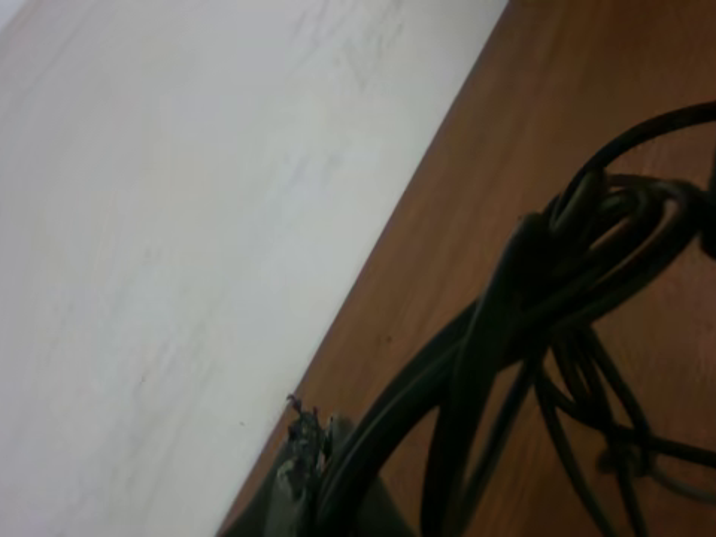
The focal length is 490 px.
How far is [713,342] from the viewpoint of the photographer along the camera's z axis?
292mm

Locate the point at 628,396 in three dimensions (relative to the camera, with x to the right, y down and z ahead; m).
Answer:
(0.165, 0.078, 0.303)

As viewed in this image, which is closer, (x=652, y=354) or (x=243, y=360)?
(x=652, y=354)

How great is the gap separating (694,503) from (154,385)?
0.375 metres

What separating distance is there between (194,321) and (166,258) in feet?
0.200

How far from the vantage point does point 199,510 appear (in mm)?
440

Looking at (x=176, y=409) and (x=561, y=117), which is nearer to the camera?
(x=176, y=409)

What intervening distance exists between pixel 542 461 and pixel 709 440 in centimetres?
9.0

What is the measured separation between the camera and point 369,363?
450 millimetres

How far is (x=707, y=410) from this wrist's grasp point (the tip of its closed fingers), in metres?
0.274

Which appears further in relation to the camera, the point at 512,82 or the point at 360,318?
the point at 512,82

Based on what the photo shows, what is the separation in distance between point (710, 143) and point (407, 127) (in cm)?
28.4

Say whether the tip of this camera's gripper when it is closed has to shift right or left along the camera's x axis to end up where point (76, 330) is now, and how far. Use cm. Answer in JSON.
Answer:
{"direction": "left", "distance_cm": 20.6}

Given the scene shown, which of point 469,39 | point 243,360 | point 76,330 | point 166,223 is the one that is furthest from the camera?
point 469,39

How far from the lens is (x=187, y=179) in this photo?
395 mm

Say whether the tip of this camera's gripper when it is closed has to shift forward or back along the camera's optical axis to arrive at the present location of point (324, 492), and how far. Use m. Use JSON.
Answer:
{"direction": "back", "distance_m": 0.030}

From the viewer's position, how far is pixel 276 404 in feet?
1.583

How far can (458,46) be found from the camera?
0.586 meters

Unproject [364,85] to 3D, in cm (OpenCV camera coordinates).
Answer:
(0.6, -18.9, 50.2)

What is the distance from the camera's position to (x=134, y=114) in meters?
0.362

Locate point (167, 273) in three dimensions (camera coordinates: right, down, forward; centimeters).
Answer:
(-15.8, 0.4, 39.4)

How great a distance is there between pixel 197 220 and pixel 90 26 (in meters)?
0.160

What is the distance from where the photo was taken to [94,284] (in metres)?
0.358

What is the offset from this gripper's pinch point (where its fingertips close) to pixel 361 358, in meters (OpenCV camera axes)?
(0.009, 0.051, 0.363)

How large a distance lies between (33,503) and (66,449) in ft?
0.141

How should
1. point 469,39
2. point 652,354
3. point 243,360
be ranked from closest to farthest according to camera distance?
1. point 652,354
2. point 243,360
3. point 469,39

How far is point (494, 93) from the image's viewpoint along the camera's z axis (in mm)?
548
